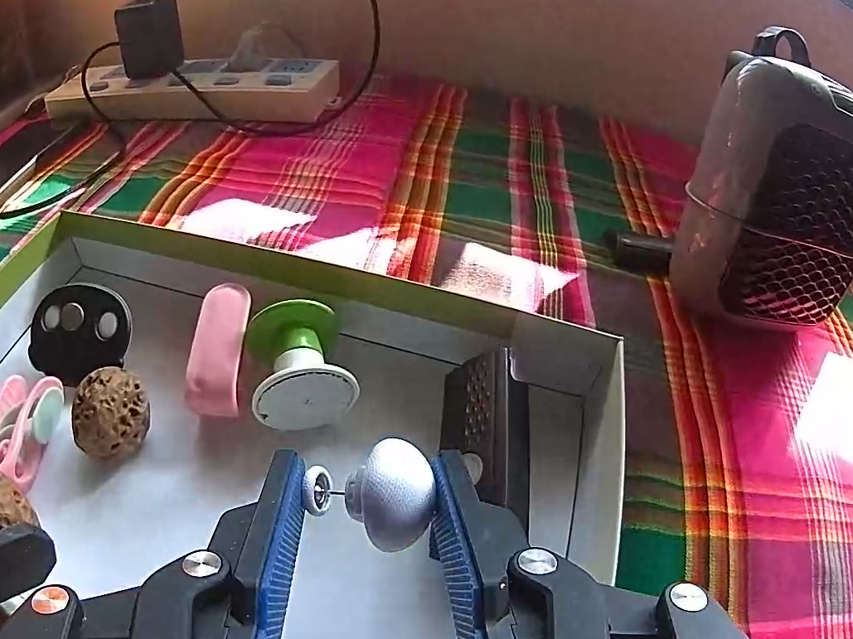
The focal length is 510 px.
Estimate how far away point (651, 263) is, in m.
0.237
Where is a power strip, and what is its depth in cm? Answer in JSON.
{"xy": [289, 90], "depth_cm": 31.7}
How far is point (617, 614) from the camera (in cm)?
6.7
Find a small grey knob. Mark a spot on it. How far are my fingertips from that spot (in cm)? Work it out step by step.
Where the fingertips would meet: pixel (366, 478), depth: about 12.9 cm
Small grey knob: pixel (390, 491), depth: about 10.2 cm
Forward = object depth - fingertip depth = 10.2 - 12.9 = -2.7 cm
Right of the fingertips: about 0.5 cm
Down from the fingertips: about -0.5 cm
Straight-line distance = sqrt(forward^2 + right^2 + down^2) = sqrt((-2.7)^2 + 0.5^2 + (-0.5)^2) = 2.8 cm
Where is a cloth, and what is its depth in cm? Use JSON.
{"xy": [777, 476], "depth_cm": 15.6}
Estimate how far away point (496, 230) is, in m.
0.254
